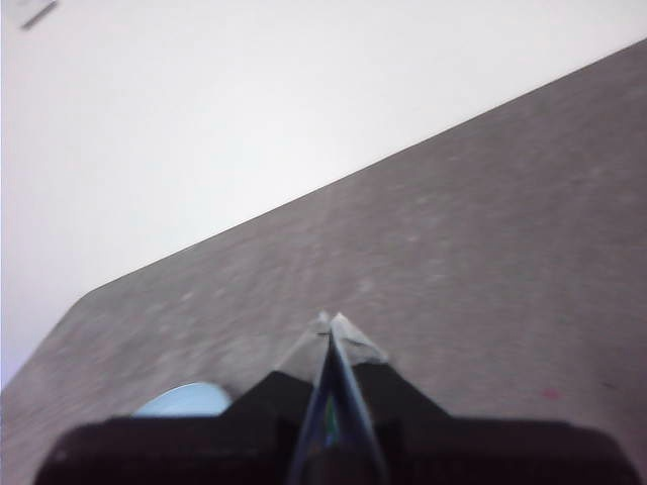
Pixel column 149, row 382 — depth?
roughly 604 mm
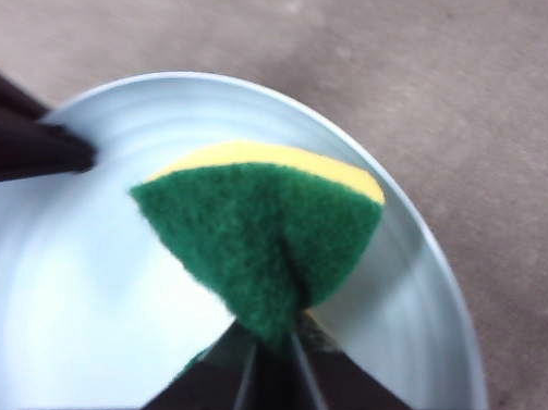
Pixel column 498, row 203 — depth?
roughly 328 mm
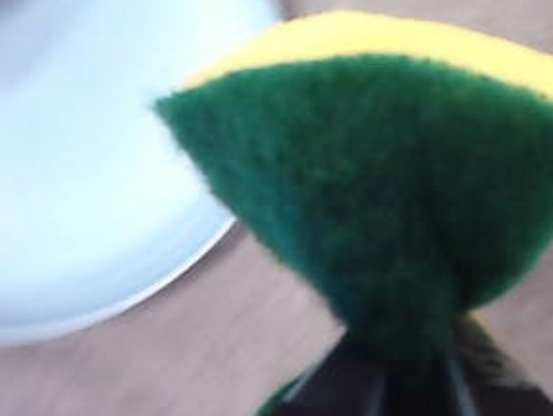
The sponge seen at column 399, row 182 — depth?
roughly 97 mm
